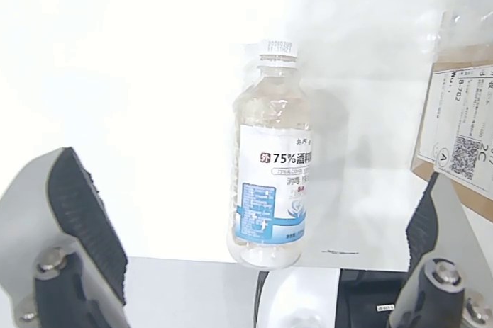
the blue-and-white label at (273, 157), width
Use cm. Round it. Just about 5 centimeters.
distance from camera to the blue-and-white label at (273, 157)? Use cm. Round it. About 25 centimeters.
